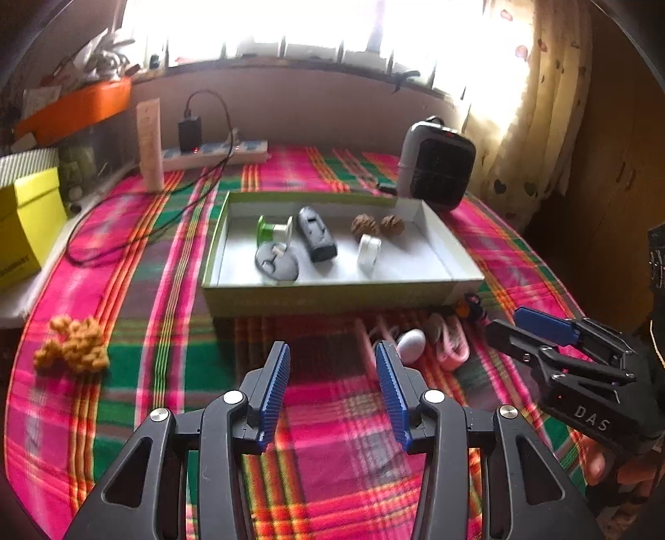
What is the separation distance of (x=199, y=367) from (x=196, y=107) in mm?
566

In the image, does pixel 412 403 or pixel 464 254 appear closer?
pixel 412 403

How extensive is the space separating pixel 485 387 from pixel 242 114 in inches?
25.38

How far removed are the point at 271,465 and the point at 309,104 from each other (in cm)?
64.4

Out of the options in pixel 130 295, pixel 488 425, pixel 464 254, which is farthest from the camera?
pixel 464 254

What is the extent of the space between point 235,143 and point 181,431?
1.588 feet

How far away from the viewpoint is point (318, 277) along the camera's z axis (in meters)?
0.23

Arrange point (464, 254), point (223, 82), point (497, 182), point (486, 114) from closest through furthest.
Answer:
point (464, 254)
point (223, 82)
point (486, 114)
point (497, 182)

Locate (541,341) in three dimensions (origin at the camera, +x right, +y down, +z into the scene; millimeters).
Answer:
(118, 33, 106)

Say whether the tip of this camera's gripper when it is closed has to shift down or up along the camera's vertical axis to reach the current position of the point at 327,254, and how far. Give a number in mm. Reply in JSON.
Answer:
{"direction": "up", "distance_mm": 61}

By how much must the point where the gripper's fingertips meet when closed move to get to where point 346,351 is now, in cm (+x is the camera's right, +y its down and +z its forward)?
(1.0, 1.5, 4.9)

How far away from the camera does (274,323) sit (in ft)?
0.61

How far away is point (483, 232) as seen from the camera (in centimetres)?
36.2

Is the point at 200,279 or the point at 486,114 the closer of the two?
the point at 200,279

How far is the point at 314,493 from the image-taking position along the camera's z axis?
10.7 cm

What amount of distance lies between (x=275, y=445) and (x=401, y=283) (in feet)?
0.47

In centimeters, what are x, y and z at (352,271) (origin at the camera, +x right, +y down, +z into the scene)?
(1.8, -1.0, 24.0)

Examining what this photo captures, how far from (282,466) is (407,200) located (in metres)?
0.30

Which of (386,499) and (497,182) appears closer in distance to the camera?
(386,499)

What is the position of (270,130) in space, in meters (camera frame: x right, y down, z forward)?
(-0.145, -0.355, 0.512)

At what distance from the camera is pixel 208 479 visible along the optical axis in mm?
42

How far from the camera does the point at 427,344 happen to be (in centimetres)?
19.3

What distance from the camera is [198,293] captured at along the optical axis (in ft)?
0.64

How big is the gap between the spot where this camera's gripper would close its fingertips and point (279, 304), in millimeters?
64

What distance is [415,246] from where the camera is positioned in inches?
11.32

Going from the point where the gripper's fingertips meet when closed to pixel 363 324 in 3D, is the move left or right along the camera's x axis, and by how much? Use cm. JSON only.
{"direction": "right", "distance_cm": 2.5}

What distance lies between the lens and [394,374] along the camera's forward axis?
0.299ft
